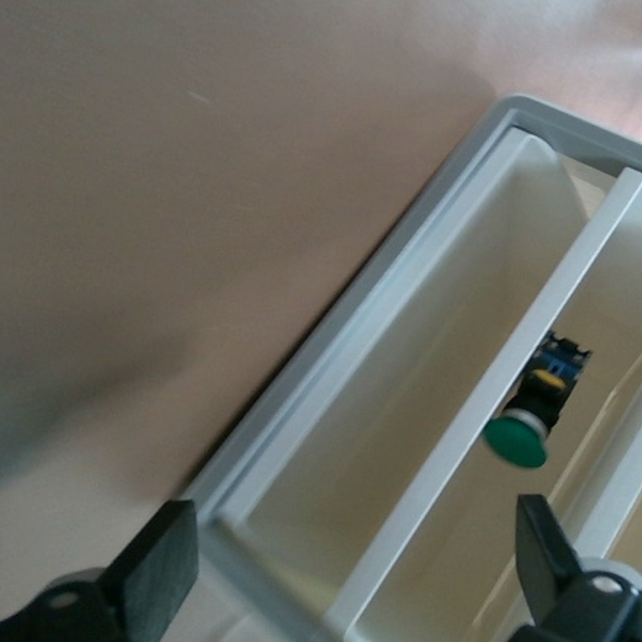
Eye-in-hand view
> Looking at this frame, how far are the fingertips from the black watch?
I can't tell, because I don't see any black watch.
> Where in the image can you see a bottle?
I can't answer that: there isn't a bottle in the photo.
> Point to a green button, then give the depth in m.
(x=516, y=441), 0.264 meters
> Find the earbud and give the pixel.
I don't see the earbud anywhere in the frame.
